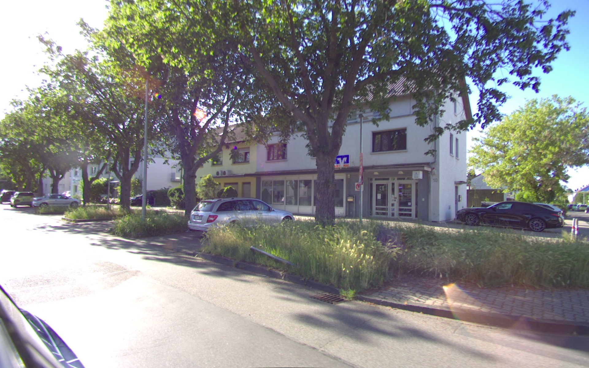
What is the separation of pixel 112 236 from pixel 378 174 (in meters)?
14.2

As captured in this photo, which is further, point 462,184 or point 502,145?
point 502,145

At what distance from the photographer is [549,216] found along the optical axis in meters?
15.0

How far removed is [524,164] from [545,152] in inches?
76.4

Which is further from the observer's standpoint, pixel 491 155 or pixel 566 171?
pixel 491 155

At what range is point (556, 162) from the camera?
2926cm

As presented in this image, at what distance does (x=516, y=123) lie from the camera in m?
31.0

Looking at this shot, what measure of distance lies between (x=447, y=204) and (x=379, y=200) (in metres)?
3.92

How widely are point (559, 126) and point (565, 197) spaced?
9010mm

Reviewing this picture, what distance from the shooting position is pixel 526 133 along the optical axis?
28.8 m

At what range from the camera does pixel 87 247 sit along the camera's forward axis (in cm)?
880

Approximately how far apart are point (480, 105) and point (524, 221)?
10.6m

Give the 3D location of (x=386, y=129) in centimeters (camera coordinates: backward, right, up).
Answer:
(-1878, 594, 319)

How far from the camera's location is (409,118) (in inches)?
708

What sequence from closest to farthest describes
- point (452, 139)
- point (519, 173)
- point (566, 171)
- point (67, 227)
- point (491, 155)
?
1. point (67, 227)
2. point (452, 139)
3. point (566, 171)
4. point (519, 173)
5. point (491, 155)

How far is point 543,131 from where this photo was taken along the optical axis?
3033cm

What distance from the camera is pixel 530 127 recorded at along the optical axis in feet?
99.7

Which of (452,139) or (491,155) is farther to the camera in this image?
(491,155)

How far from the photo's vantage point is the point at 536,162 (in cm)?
2915

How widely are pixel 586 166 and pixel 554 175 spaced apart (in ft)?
13.0

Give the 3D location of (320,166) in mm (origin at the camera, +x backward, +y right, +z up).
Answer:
(-9041, 907, 488)

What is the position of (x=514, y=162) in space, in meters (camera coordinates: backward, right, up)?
(-34.08, 24.99, 2.17)

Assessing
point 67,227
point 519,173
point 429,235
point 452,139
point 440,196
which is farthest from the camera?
point 519,173
